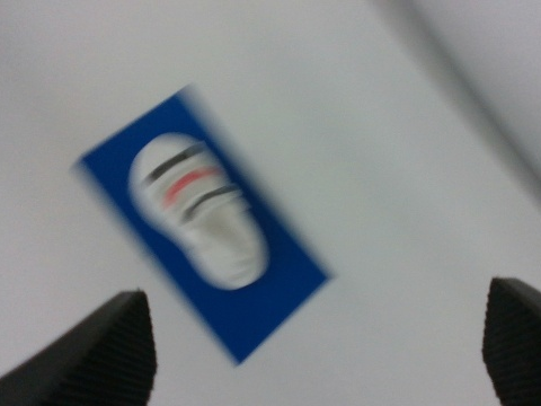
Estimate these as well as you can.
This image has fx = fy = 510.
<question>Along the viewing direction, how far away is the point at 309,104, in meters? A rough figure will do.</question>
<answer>0.43 meters.</answer>
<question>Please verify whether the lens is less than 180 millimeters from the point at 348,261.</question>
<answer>No.</answer>
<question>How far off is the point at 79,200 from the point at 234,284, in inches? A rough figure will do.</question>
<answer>5 inches.</answer>
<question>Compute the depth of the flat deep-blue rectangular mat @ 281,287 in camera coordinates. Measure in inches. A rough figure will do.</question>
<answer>15 inches.</answer>
